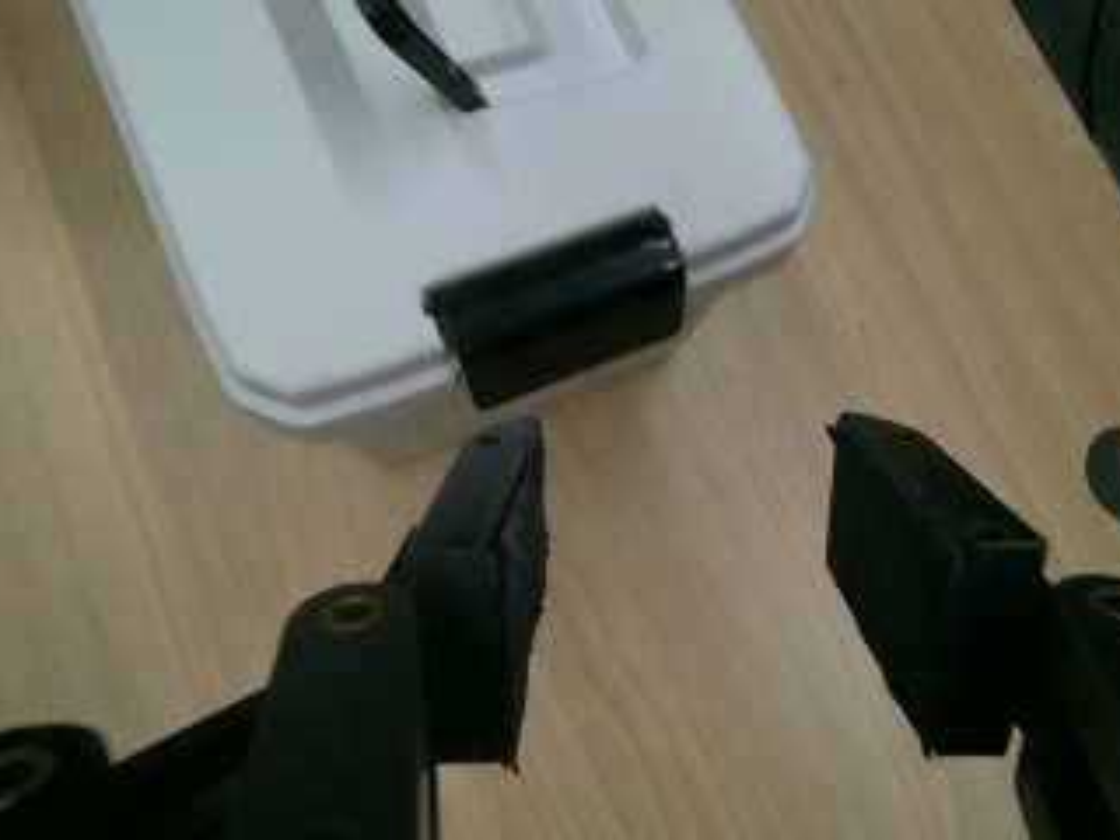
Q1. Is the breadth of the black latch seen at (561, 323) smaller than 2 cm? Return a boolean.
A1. false

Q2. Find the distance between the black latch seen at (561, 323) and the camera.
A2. 203 mm

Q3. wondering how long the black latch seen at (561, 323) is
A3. 68 mm

